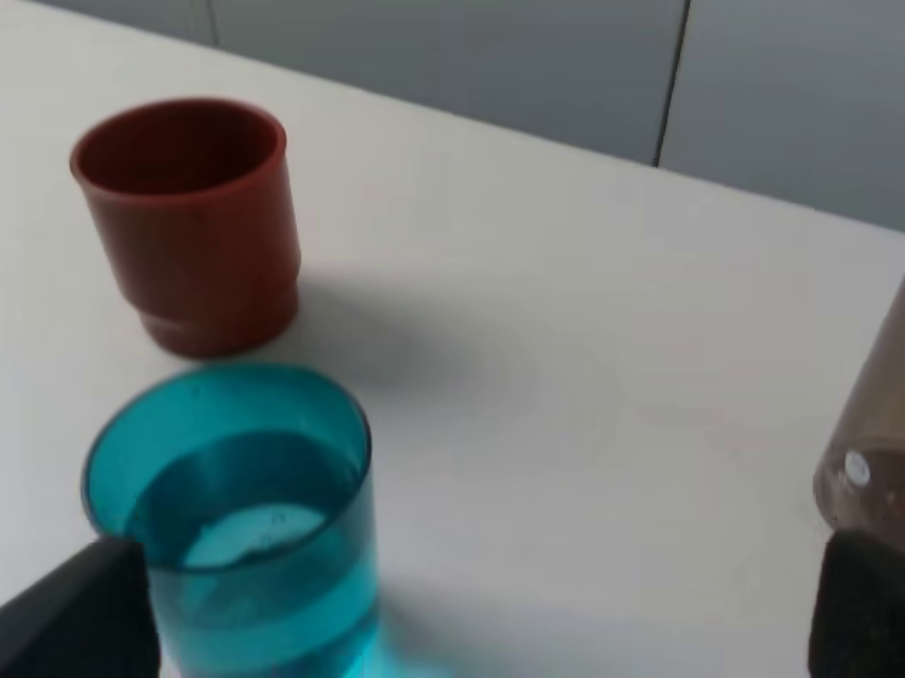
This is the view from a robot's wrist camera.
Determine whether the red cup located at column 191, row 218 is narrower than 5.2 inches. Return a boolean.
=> true
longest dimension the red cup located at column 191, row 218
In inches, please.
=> Probably 4.2 inches.
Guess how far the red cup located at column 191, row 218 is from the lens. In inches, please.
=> About 12.3 inches from the camera.
